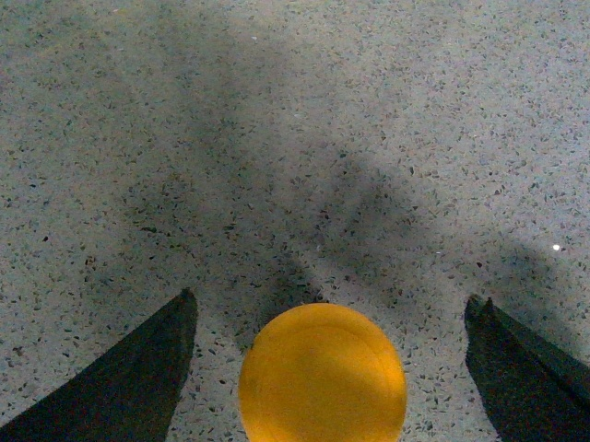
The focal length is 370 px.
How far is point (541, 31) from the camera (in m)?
0.225
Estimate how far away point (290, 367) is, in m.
0.081
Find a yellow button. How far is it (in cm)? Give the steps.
Location: (323, 379)
Opposite edges: (241, 372), (403, 372)
Apparent size = 403 - 241 = 162 px
Physical size: about 3.7 cm
Depth = focal length * physical size / apparent size = 370 * 3.7 / 162 = 8.5 cm
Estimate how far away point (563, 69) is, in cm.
21.5
